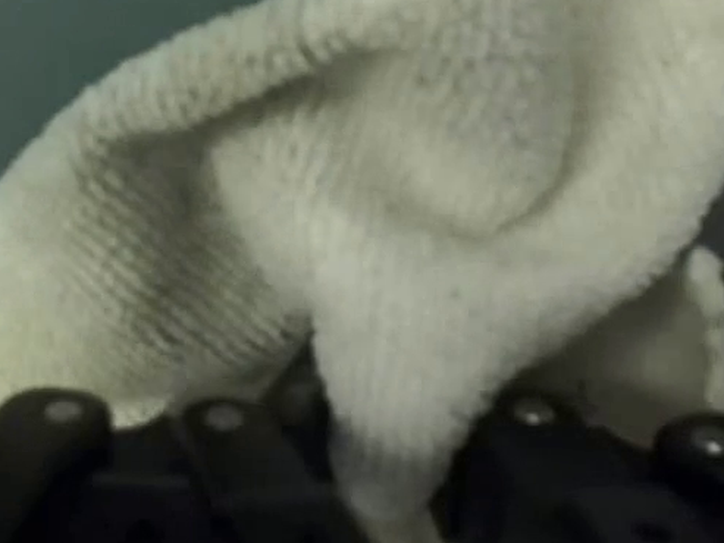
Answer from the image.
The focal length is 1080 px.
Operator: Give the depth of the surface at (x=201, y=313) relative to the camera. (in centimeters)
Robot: 13.9 cm, roughly.
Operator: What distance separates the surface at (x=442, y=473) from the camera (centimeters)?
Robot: Close to 13.4 cm.
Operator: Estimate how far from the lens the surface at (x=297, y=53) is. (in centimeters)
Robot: About 12.6 cm from the camera.
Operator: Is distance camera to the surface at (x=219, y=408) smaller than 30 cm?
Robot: Yes.
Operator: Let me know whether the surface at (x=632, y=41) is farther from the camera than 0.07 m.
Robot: Yes.
